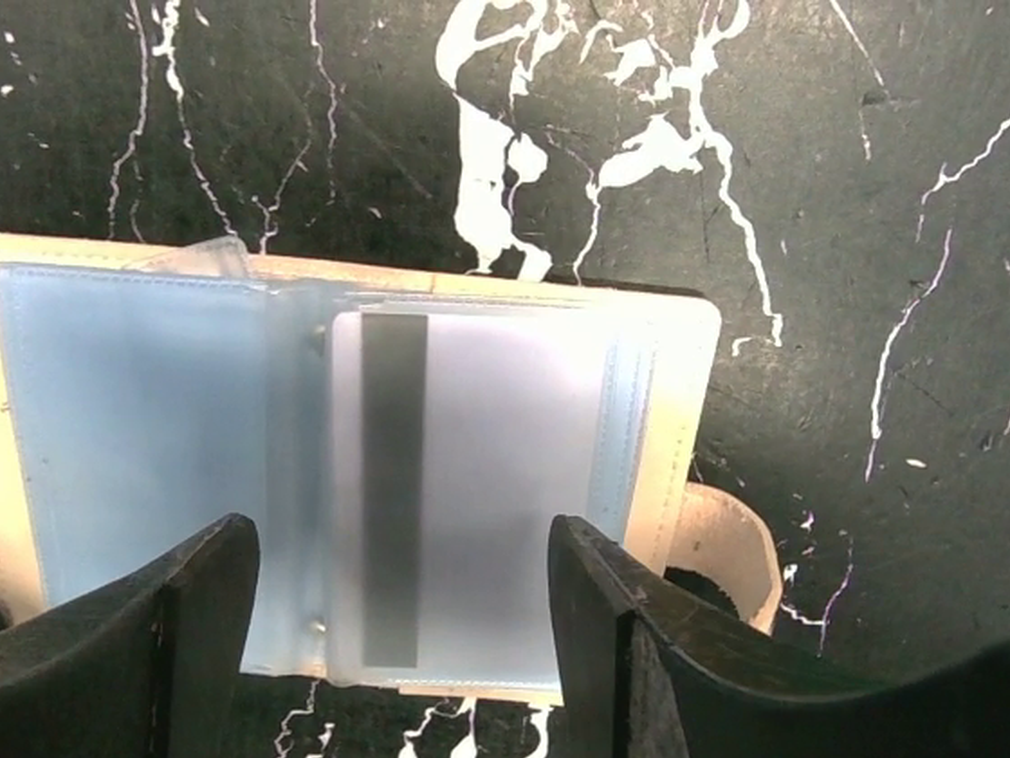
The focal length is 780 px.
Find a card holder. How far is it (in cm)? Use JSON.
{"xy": [395, 423], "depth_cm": 16.6}
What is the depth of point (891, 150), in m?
0.146
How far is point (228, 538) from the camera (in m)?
0.129
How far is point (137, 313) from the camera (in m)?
0.156
